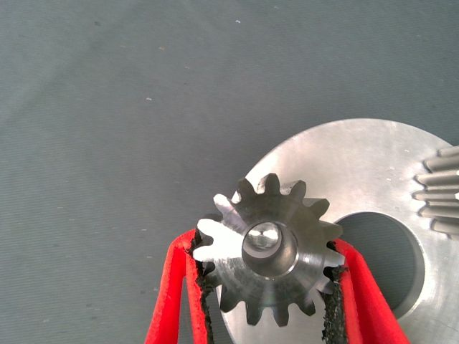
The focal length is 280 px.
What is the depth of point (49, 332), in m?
0.127
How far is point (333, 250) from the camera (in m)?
0.081
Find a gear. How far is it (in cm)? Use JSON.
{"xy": [268, 254], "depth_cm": 8.0}
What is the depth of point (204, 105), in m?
0.134
